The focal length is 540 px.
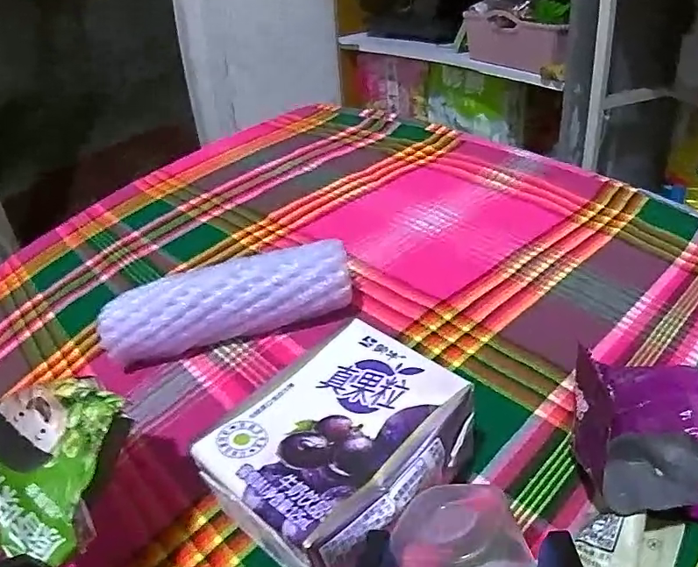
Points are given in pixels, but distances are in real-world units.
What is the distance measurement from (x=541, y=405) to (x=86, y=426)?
153 millimetres

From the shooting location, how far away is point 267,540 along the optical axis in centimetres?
13.6

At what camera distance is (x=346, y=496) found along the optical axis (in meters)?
0.129

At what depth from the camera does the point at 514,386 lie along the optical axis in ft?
0.634

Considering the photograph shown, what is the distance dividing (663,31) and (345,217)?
93.9 centimetres

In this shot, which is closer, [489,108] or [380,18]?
[489,108]

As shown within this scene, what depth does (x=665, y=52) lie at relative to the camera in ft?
2.921

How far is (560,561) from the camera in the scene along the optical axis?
88 millimetres

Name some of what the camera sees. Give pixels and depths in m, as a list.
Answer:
- white foam sleeve (222, 313): 0.223 m
- cream packet (621, 563): 0.115 m
- purple juice carton (336, 431): 0.148 m
- purple wrapper (651, 440): 0.123 m
- bag (29, 457): 0.130 m

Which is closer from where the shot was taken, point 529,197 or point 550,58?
point 529,197

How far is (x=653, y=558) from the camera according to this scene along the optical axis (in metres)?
0.119

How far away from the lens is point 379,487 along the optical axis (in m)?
0.131

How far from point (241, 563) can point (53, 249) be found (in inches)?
12.17

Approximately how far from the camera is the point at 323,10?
126.1cm

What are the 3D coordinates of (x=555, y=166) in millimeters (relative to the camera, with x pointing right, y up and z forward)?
(133, 83, 339)

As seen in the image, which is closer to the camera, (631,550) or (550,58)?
(631,550)

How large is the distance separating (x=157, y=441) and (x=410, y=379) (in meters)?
0.110

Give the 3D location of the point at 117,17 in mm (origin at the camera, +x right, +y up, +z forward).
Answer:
(-1357, 1560, 2590)
